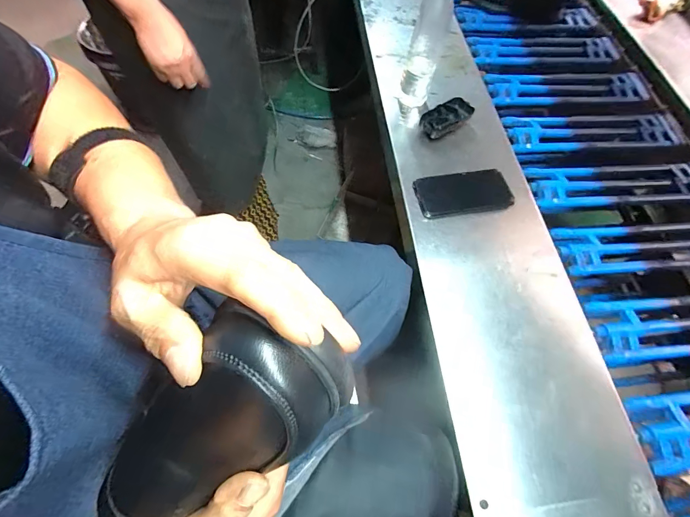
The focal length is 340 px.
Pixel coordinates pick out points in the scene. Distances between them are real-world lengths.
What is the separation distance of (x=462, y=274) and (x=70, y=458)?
1.583 feet

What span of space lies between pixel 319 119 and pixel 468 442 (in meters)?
1.766

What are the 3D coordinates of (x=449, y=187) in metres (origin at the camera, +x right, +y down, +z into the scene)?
(0.185, -0.125, 0.597)

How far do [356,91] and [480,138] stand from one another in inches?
53.43

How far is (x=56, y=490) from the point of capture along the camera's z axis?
0.647ft

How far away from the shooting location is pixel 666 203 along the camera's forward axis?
70.8 cm

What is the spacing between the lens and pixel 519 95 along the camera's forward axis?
83.9 cm

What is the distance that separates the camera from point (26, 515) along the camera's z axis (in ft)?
0.596

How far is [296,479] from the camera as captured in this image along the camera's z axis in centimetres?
34.5

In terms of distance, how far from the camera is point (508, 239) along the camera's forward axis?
1.829 ft

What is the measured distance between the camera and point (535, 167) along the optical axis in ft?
2.372

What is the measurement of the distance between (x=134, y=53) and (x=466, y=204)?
0.836m

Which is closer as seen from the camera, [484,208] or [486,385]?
[486,385]

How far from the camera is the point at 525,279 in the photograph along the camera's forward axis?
535 millimetres

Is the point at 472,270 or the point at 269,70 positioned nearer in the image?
the point at 472,270

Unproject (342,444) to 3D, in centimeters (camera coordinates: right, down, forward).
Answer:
(-0.3, 20.6, 37.4)

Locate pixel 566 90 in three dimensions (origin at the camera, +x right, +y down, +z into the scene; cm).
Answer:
(56.0, -42.3, 85.5)

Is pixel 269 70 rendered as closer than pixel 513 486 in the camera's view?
No

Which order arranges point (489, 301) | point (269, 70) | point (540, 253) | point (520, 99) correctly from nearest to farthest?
point (489, 301)
point (540, 253)
point (520, 99)
point (269, 70)

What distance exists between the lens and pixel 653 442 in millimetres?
480

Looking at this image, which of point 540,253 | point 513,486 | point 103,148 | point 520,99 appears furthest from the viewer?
point 520,99

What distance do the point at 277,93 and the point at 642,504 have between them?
2076mm

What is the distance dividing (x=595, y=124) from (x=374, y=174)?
0.792 metres
